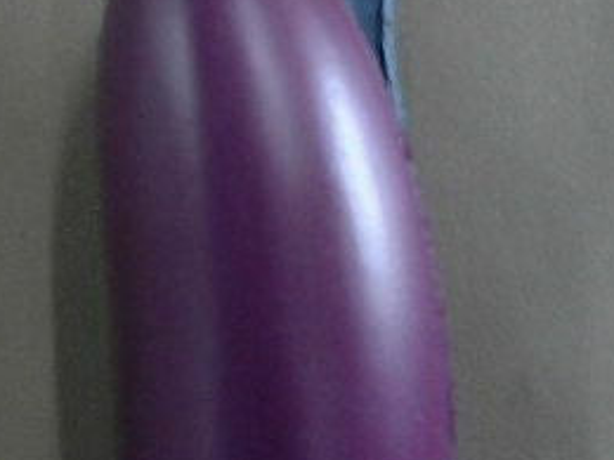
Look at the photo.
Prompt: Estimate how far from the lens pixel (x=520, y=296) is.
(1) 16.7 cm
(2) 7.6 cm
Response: (1)

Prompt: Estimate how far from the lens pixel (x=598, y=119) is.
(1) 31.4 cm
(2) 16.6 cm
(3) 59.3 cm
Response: (2)

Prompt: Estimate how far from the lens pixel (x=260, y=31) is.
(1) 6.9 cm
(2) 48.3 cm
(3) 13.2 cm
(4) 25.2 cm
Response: (3)

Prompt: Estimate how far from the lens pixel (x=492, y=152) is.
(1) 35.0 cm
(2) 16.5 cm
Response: (2)

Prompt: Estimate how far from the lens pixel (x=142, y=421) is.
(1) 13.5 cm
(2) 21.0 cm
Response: (1)

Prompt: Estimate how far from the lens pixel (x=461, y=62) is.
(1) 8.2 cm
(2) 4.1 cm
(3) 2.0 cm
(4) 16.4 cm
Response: (4)

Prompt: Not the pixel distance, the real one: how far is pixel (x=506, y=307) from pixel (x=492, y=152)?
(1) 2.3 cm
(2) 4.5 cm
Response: (1)

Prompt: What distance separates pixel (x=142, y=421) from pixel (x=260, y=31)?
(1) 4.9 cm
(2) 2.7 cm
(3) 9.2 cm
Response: (1)

